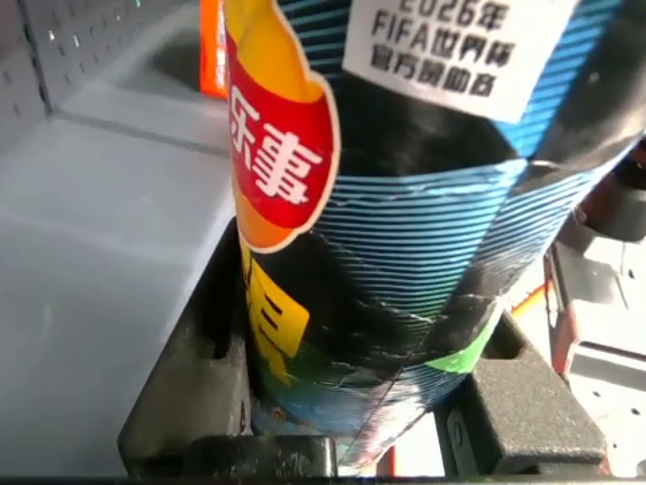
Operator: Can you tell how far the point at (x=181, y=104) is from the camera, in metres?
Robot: 0.397 metres.
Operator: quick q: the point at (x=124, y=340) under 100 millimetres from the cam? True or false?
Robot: False.
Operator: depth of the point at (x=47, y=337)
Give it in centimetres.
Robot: 20.3 centimetres.
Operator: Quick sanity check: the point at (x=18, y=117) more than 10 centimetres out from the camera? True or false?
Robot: True.
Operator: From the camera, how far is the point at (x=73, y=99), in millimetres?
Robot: 373 millimetres.
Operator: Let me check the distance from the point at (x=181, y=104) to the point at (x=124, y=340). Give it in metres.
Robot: 0.257 metres.
